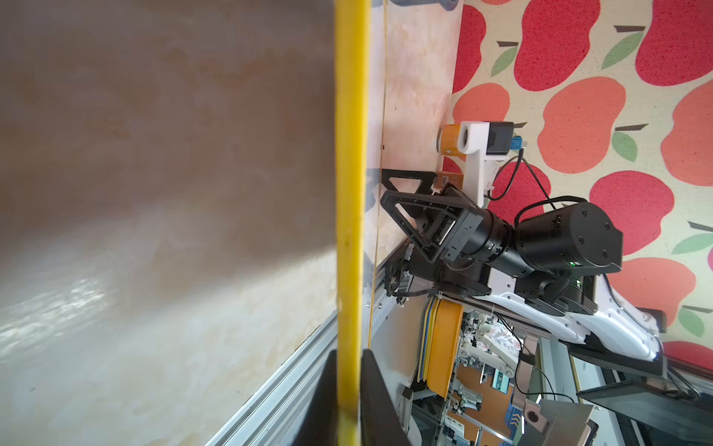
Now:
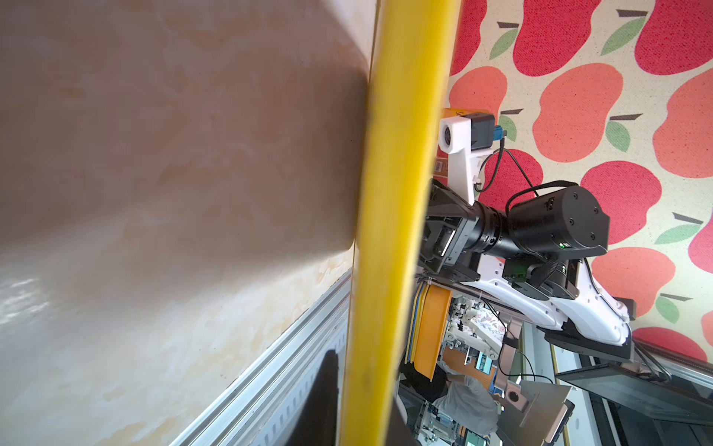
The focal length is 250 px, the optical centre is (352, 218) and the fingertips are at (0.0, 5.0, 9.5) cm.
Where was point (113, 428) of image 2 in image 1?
[140, 443]
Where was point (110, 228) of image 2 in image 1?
[144, 251]
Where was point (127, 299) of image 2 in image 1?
[157, 317]
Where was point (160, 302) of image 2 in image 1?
[184, 320]
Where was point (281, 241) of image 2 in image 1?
[294, 257]
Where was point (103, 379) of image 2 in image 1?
[133, 394]
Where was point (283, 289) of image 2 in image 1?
[297, 306]
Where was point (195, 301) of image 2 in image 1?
[216, 319]
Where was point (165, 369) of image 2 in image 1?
[188, 385]
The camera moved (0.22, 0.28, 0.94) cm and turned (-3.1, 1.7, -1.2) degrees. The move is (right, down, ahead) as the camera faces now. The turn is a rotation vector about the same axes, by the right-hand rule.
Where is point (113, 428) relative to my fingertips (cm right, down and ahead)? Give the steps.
In image 1: (140, 443)
Lens distortion: small
With the camera's turn undone = (140, 443) rotated by (3.1, -1.7, 1.2) degrees = (133, 421)
Parallax in x = 133 − 113 = 20 px
Pixels from centre = 133 − 352 = -219 px
Depth = (focal length × move right − pixels from centre × move ahead) / parallax = (250 × 0.22 − (-219) × 0.94) / 20 = (55 − (-205.86)) / 20 = 260.86 / 20 = 13.0 cm
Right of the camera ≈ -12.5 cm
Down from the camera ≈ 10.2 cm
Offset = (right, down, depth) − fingertips = (-12.5, 10.2, 13.0) − (0.0, 5.0, 9.5) = (-12.5, 5.2, 3.5) cm
Between the fingers? no
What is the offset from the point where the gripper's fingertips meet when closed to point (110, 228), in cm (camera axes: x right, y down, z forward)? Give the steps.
In image 1: (144, 251)
Lens distortion: small
With the camera's turn undone = (144, 251) rotated by (3.1, -1.7, 1.2) degrees = (132, 233)
Parallax in x = 132 − 110 = 22 px
Pixels from centre = 132 − 352 = -220 px
Depth = (focal length × move right − pixels from centre × move ahead) / parallax = (250 × 0.22 − (-220) × 0.94) / 22 = (55 − (-206.8)) / 22 = 261.8 / 22 = 11.9 cm
Right of the camera = (x − centre x) × depth / focal length = (110 − 352) × 11.9 / 250 = -11.5 cm
Down from the camera = (y − centre y) × depth / focal length = (228 − 218) × 11.9 / 250 = 0.5 cm
Offset = (right, down, depth) − fingertips = (-11.5, 0.5, 11.9) − (0.0, 5.0, 9.5) = (-11.5, -4.5, 2.4) cm
Between the fingers? no
